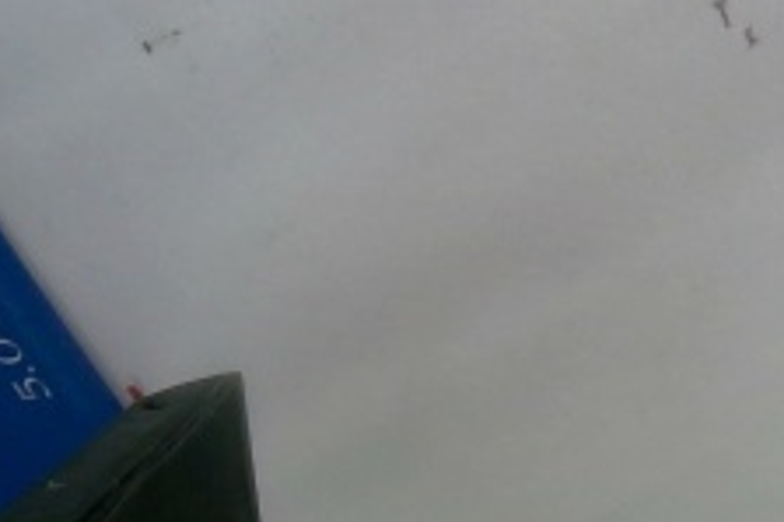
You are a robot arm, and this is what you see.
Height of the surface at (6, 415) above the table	4 centimeters
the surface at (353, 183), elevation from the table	0 centimeters
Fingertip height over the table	10 centimeters
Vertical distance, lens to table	21 centimeters
